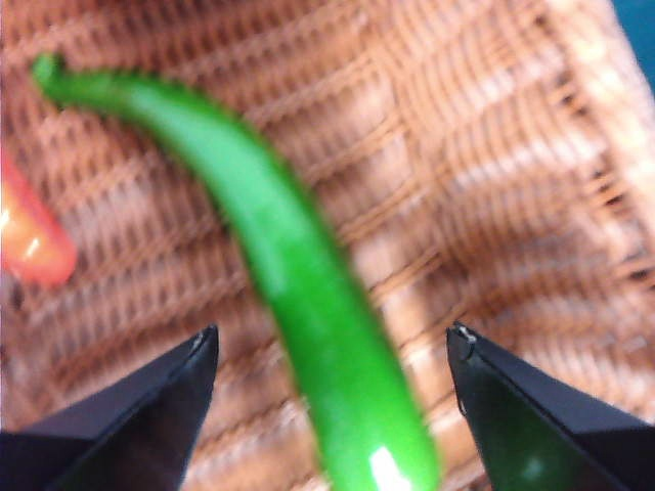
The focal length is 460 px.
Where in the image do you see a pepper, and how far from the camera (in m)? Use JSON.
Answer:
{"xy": [297, 275], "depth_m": 0.121}

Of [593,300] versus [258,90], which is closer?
[593,300]

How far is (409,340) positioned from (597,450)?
0.280 ft

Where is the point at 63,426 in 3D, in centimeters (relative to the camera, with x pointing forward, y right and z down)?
(7.9, -4.6, 3.1)

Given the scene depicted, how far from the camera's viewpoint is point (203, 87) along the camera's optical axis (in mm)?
150

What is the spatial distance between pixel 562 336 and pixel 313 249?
0.074m

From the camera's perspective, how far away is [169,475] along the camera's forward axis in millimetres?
98

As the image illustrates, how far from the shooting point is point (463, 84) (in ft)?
0.422

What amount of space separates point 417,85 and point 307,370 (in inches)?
3.57

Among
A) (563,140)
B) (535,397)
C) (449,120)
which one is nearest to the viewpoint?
(535,397)

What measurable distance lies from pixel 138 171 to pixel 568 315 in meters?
0.135

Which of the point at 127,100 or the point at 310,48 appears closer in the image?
the point at 127,100

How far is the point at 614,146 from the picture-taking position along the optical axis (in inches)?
4.06

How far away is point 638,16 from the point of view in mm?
163

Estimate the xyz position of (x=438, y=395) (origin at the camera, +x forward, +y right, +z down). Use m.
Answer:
(0.154, 0.034, 0.050)

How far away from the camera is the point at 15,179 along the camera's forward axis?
0.129 metres

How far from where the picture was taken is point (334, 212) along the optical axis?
15.2 cm

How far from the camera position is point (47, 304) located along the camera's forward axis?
0.146 metres
